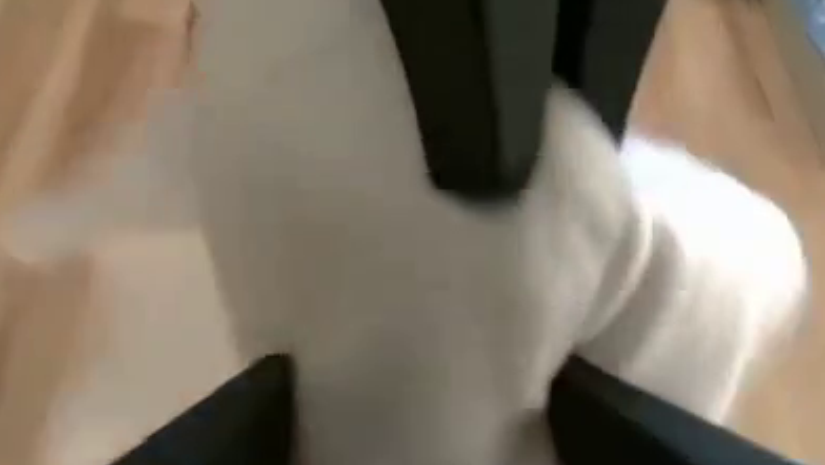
(1) What's the straight-line gap from fingertip to the white garment @ [411, 308] (millimeters)? No need to be exact. Spell it out.
Solution: Twenty-three millimetres
